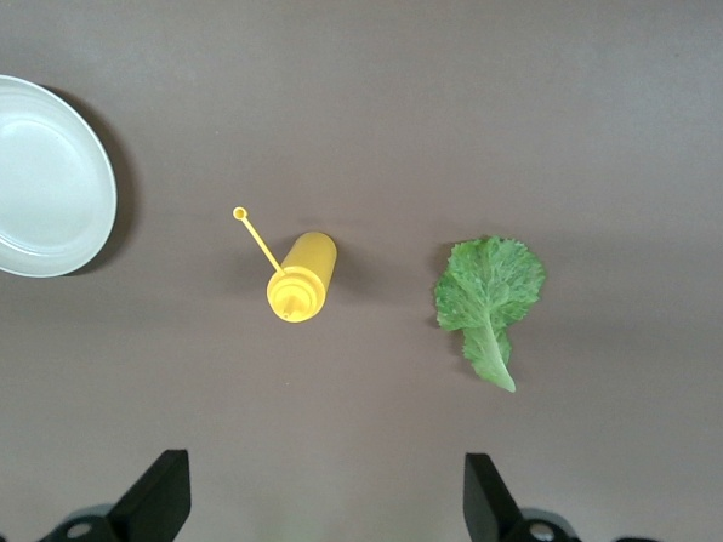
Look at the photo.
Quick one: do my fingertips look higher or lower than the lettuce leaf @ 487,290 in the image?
The fingertips are lower in the image.

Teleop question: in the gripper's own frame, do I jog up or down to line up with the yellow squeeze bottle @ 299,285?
To aim directly at the yellow squeeze bottle @ 299,285, the end effector must shift, in its own frame, up.

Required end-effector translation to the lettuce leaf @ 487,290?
Should be 14.7 centimeters to the right, 2.3 centimeters up and 34.0 centimeters forward.

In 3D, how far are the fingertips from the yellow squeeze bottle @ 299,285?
roughly 22.0 centimeters

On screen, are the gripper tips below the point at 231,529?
No.

